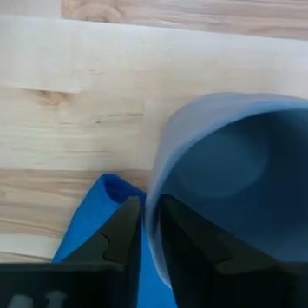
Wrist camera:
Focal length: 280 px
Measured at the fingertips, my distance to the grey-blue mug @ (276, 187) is 85 mm.
